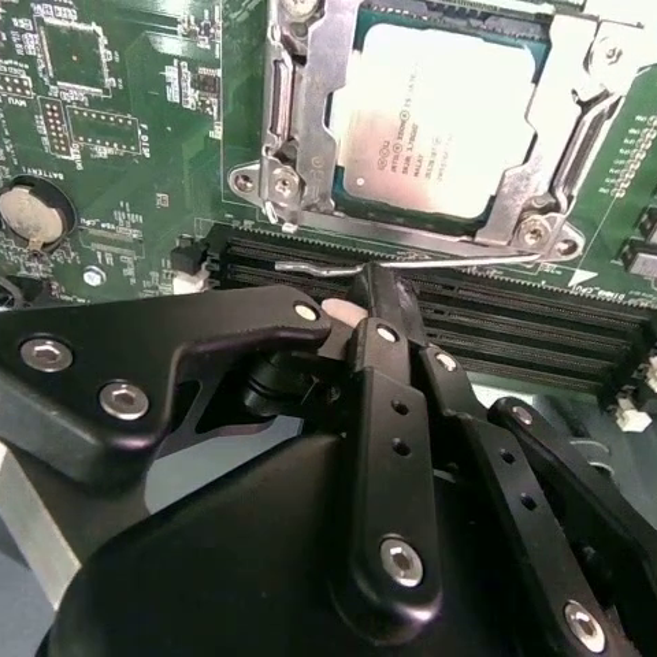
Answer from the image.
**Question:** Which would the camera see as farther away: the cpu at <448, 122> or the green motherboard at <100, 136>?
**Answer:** The green motherboard

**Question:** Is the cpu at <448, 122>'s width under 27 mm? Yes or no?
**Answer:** No

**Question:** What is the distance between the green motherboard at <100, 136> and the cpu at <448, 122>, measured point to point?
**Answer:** Approximately 97 mm

